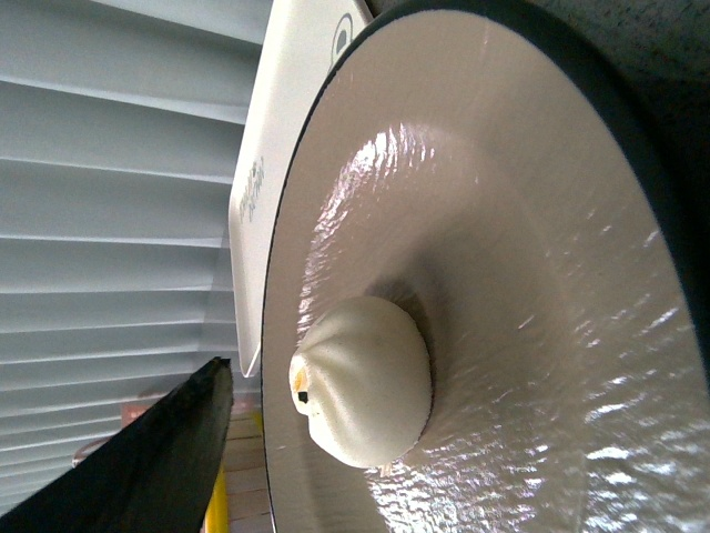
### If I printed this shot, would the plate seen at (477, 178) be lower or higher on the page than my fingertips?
higher

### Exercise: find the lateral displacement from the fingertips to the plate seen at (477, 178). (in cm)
2.3 centimetres to the right

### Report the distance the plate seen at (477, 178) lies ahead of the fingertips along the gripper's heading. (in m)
0.033 metres

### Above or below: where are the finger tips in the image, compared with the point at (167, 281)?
below

